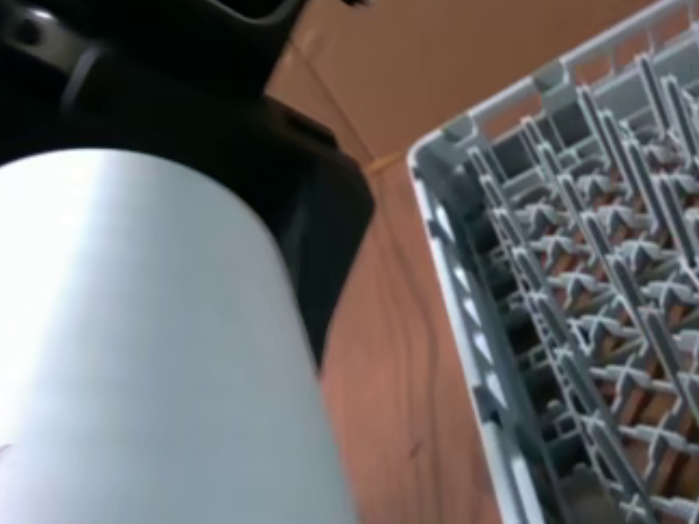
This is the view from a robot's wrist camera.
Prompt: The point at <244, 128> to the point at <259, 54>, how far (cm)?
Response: ~1.6 centimetres

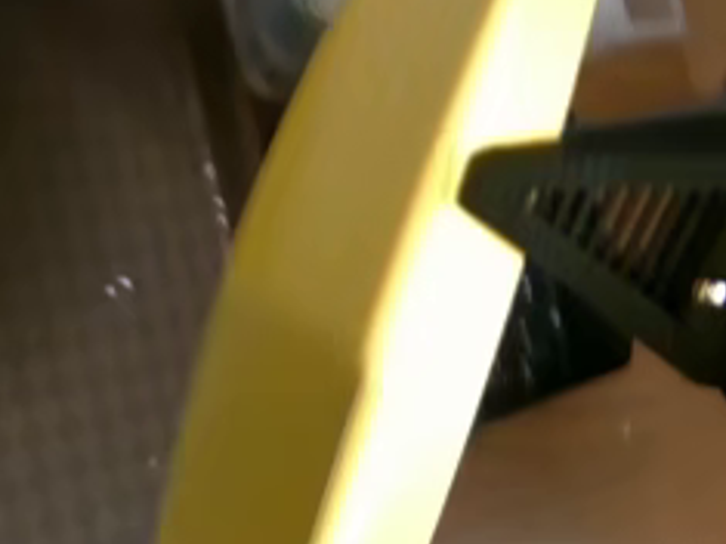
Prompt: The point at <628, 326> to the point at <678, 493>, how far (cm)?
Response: ~58.8 centimetres

